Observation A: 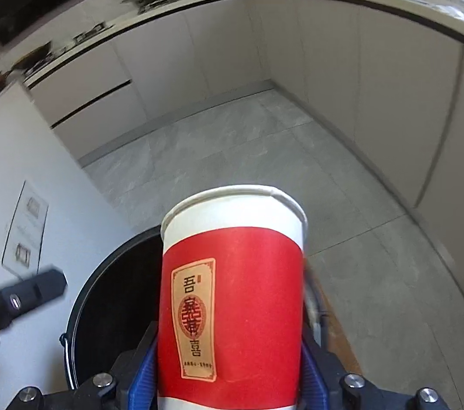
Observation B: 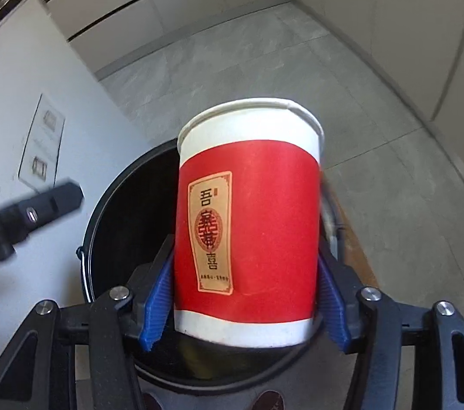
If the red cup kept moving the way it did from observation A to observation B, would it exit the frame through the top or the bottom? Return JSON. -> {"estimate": "the top"}
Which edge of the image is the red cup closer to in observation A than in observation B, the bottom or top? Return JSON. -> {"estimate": "bottom"}
